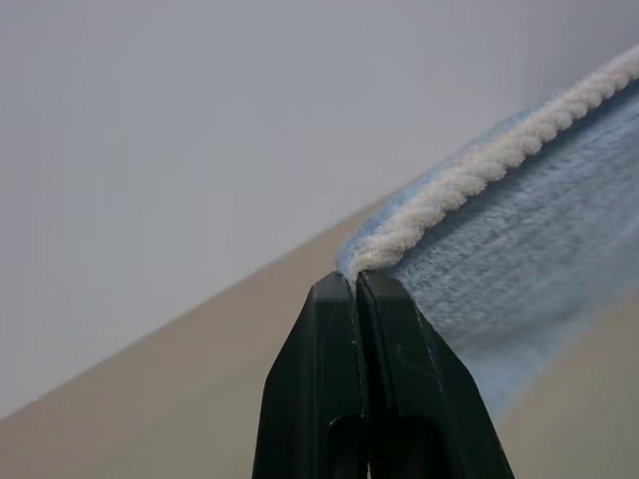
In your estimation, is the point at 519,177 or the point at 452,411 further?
the point at 519,177

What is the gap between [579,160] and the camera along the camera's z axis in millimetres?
114

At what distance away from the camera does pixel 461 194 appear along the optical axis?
0.315 feet

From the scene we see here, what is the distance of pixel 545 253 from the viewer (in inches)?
4.61

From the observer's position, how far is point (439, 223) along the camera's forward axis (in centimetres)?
10.0

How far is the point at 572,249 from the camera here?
0.399ft

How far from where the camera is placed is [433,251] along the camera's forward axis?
102mm

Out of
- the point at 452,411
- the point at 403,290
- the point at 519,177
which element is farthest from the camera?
the point at 519,177

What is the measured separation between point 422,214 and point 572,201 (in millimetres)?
51

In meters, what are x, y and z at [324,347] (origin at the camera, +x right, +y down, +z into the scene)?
(0.001, 0.017, 0.068)

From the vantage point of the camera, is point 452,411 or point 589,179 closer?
point 452,411

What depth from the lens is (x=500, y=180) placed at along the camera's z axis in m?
0.10

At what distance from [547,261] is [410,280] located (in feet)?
0.15

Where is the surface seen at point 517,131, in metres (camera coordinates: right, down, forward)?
(0.047, -0.026, 0.101)

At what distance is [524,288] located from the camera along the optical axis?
11.7 cm

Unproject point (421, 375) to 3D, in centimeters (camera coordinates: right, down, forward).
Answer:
(1.5, 2.1, 6.4)

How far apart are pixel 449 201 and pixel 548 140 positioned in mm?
33

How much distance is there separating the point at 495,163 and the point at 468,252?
0.02m

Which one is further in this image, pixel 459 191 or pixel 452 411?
pixel 459 191

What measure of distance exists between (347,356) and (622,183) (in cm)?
10.6

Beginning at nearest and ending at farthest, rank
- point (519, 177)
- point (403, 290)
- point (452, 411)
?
point (452, 411), point (403, 290), point (519, 177)

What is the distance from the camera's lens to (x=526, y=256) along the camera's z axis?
11.4 centimetres
